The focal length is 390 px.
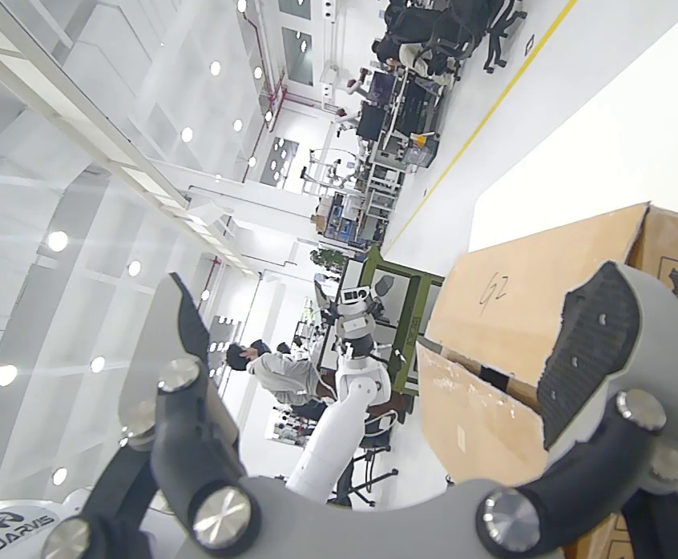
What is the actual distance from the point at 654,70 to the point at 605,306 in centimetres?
51.4

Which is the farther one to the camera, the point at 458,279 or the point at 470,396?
the point at 458,279

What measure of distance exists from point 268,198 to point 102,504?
18.795ft

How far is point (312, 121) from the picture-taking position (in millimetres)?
6051

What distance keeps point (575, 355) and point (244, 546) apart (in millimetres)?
74

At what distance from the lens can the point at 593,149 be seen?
0.497 metres

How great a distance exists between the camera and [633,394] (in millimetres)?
62

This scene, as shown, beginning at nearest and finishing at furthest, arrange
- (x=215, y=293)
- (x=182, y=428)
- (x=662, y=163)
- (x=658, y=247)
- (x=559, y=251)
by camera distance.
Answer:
(x=182, y=428)
(x=658, y=247)
(x=559, y=251)
(x=662, y=163)
(x=215, y=293)

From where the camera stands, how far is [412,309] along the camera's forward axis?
2037mm

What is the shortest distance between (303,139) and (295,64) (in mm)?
1348

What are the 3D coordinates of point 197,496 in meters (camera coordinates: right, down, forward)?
(-0.024, 0.037, 0.069)

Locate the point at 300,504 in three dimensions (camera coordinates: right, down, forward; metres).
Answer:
(-0.006, 0.036, 0.064)

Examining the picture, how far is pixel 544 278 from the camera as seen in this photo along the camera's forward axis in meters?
0.261

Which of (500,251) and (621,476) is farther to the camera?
(500,251)

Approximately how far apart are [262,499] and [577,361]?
6.9 centimetres

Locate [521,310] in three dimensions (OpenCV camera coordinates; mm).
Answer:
(138, 24, 281)

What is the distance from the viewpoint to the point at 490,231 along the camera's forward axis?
82.9cm

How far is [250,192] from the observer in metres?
5.591

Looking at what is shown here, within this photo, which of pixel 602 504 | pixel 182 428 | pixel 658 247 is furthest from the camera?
pixel 658 247

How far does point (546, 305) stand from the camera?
24.6cm

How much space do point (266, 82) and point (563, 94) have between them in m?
5.538

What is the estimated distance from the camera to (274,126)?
6.159m
